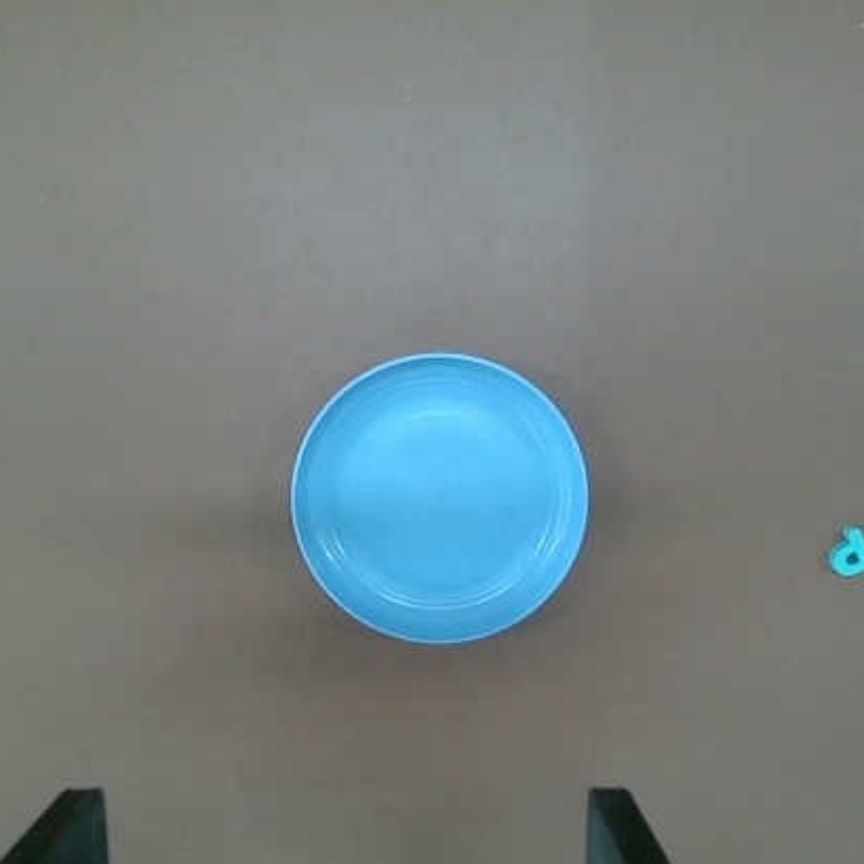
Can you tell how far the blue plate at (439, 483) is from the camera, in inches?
That's 21.9 in.
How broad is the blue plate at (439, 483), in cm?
Maybe 19.5 cm.
